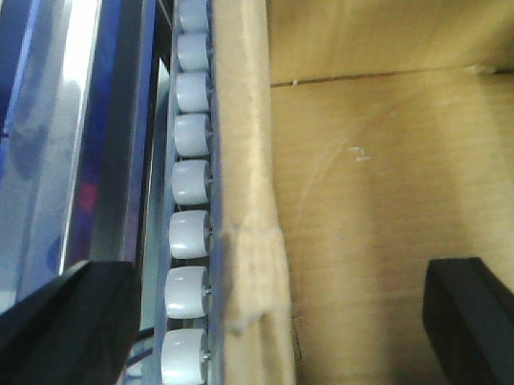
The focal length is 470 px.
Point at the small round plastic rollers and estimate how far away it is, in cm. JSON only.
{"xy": [189, 185], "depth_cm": 30.2}
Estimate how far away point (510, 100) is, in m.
0.33
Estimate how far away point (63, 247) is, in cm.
26.5
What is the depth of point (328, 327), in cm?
26.7
